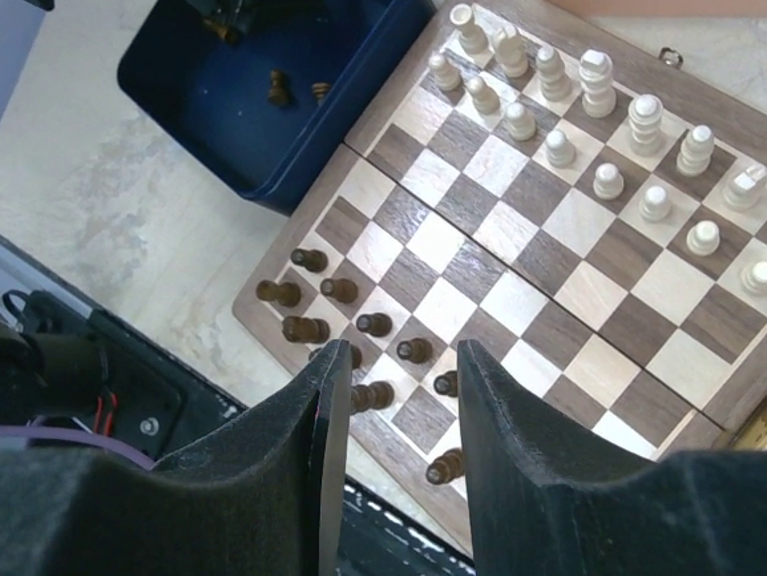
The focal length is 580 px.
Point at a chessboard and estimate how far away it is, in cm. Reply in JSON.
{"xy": [479, 242], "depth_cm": 34.7}
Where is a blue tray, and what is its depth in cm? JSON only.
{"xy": [197, 83], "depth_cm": 47.7}
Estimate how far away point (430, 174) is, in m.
0.364
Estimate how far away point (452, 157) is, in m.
0.360
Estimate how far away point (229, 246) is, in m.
0.448
